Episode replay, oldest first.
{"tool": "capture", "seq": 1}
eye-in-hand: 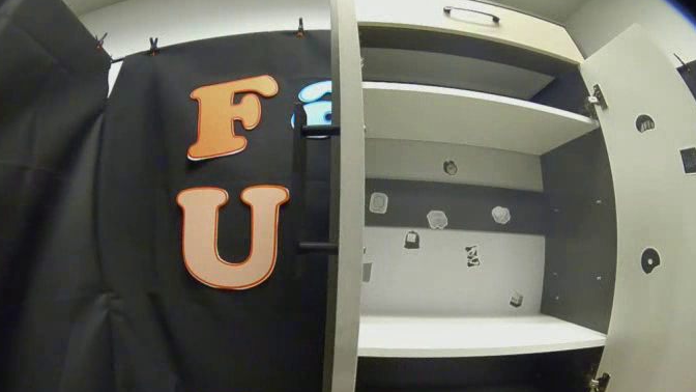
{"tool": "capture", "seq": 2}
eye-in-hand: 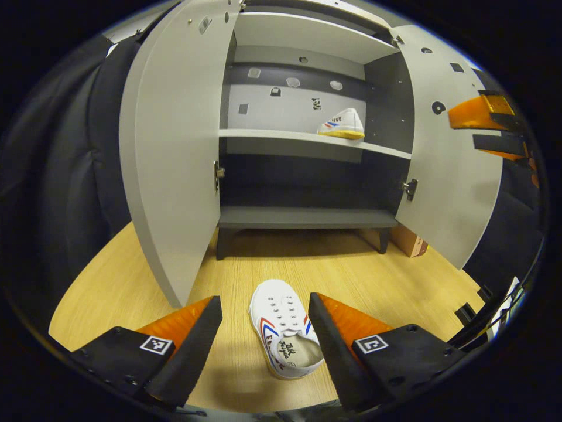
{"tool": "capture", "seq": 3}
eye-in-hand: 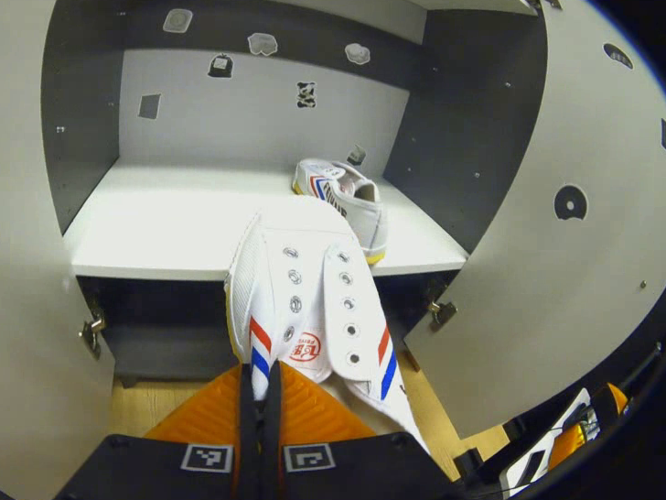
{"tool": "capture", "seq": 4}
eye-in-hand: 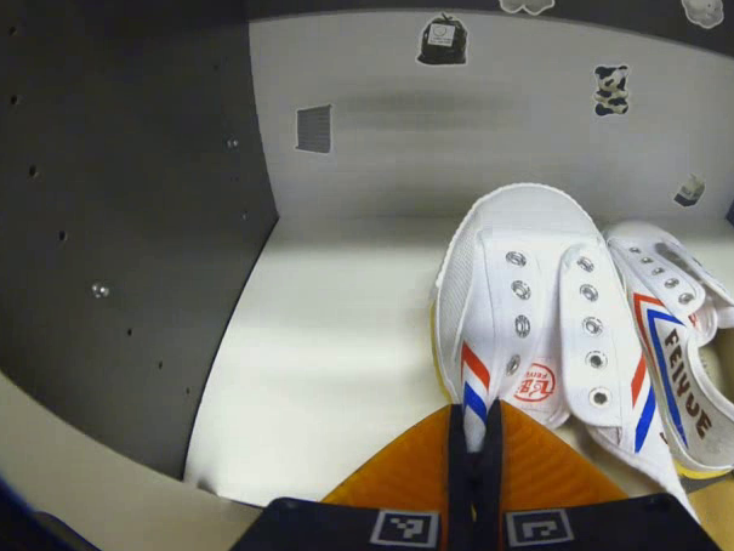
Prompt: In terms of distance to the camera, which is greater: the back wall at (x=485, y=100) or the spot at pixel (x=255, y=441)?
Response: back wall at (x=485, y=100)

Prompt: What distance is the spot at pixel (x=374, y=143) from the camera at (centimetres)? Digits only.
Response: 30.9

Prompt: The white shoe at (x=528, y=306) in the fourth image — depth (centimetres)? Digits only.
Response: 14.2

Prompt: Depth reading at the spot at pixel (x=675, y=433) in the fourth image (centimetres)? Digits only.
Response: 12.5

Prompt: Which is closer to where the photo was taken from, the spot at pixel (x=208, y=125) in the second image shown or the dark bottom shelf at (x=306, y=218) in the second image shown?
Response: spot at pixel (x=208, y=125) in the second image shown

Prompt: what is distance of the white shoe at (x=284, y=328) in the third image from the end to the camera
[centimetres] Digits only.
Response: 22.8

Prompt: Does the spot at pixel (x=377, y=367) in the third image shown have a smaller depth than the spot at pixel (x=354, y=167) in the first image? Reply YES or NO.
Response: YES.

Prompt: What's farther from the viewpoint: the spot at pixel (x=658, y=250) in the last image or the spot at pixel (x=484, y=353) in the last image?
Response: spot at pixel (x=658, y=250) in the last image

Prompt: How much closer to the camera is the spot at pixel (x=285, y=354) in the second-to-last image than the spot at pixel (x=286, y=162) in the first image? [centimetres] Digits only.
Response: 71.7

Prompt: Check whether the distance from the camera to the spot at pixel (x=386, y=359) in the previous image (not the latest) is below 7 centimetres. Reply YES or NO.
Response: NO.

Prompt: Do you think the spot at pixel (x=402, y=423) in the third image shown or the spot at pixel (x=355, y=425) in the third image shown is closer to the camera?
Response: spot at pixel (x=355, y=425) in the third image shown

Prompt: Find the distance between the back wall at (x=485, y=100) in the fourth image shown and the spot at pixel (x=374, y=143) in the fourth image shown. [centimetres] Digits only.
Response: 10.2

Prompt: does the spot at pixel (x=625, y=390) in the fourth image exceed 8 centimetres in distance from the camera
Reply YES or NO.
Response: YES.

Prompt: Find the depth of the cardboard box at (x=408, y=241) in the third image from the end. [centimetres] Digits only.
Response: 46.9

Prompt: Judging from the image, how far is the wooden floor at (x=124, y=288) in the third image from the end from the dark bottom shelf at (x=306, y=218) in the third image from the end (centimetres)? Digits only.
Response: 45.6

